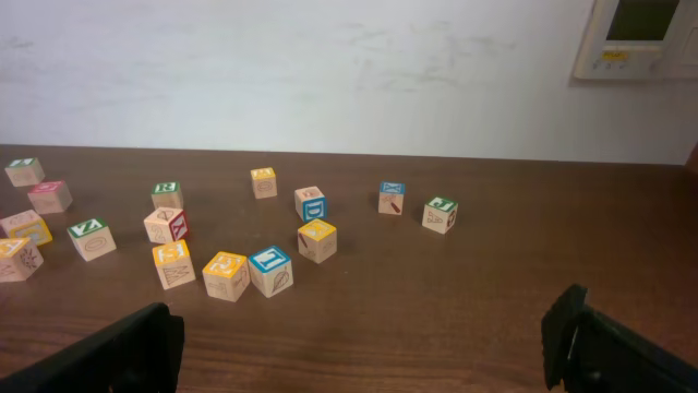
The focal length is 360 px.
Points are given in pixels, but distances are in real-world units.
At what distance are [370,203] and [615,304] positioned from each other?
0.288m

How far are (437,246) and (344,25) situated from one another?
1.180 feet

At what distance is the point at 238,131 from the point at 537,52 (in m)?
0.508

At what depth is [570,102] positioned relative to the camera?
0.583 meters

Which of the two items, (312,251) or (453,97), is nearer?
(312,251)

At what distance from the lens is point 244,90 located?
23.25 inches

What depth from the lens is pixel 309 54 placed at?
1.837 ft

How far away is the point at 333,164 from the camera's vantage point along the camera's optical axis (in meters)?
0.601

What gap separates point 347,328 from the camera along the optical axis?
304mm

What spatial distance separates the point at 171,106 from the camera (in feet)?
1.995

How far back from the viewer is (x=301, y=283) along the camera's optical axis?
35.0cm

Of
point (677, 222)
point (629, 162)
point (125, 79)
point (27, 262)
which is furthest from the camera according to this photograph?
point (629, 162)

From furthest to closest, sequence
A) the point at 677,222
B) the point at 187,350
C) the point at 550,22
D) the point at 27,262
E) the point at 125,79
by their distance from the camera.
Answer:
the point at 125,79 → the point at 550,22 → the point at 677,222 → the point at 27,262 → the point at 187,350

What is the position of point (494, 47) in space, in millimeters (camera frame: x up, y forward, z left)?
(230, 547, -231)

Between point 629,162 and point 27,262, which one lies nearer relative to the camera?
point 27,262

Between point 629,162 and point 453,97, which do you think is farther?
point 629,162

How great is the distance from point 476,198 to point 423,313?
0.244m

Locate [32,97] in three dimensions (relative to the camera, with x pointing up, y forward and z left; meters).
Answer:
(0.169, 0.608, 0.544)

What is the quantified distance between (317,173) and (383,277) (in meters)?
0.255

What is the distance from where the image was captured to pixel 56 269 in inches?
14.31

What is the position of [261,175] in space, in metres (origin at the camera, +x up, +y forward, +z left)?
(0.028, 0.491, 0.117)

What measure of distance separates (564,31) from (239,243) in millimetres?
561

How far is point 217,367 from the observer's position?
269 millimetres
